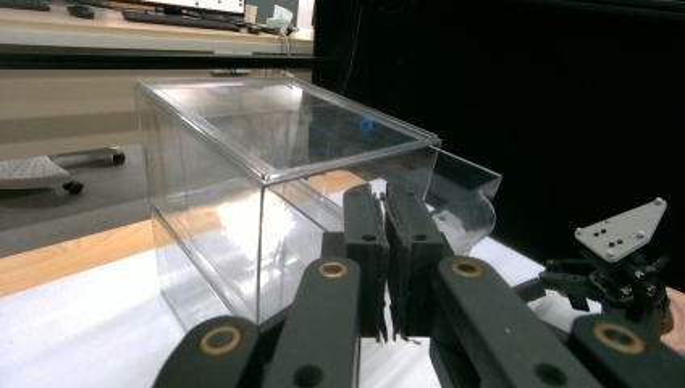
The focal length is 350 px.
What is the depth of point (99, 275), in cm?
37.9
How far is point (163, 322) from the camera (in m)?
0.343
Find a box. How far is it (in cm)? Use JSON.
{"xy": [247, 199], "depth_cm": 17.6}
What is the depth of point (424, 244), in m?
0.078
